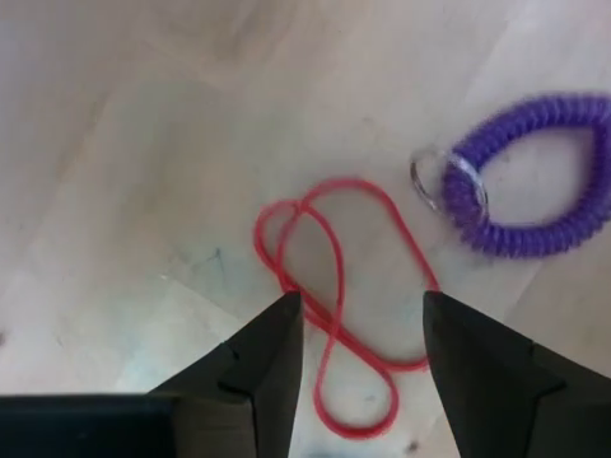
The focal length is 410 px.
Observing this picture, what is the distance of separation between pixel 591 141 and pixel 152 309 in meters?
0.136

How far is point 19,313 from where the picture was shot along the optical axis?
13.1 cm

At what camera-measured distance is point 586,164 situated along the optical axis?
0.365 feet

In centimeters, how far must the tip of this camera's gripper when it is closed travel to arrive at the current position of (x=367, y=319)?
1.4

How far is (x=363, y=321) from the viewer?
0.121m

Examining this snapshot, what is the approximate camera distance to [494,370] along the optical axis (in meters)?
0.068

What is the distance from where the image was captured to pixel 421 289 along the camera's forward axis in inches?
4.67

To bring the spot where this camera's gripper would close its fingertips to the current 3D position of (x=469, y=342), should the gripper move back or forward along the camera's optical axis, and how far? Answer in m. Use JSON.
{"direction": "back", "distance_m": 0.032}

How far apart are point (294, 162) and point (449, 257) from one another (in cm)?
5.3

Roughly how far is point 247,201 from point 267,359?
62 millimetres

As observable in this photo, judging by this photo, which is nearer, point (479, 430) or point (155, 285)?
point (479, 430)

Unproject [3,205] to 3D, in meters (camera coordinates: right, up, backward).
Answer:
(-0.092, 0.007, -0.129)

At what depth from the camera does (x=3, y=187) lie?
12.8 centimetres

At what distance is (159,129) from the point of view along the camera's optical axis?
4.85 inches

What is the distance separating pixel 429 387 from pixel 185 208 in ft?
0.296

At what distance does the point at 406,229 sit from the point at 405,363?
4.0 cm

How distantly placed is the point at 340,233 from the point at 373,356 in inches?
1.49

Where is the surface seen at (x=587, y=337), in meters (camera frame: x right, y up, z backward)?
(0.082, -0.032, -0.115)

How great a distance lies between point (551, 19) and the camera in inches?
4.39

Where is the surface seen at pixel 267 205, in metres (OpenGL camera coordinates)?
(-0.011, 0.007, -0.121)

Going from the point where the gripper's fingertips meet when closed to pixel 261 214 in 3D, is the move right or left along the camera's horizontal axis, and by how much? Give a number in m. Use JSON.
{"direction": "left", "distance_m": 0.028}

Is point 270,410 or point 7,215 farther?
point 7,215

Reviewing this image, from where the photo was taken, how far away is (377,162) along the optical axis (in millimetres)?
118

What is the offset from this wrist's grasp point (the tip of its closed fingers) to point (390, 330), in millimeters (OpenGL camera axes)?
(10, -10, -11)

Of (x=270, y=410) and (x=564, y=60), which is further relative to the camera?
(x=564, y=60)
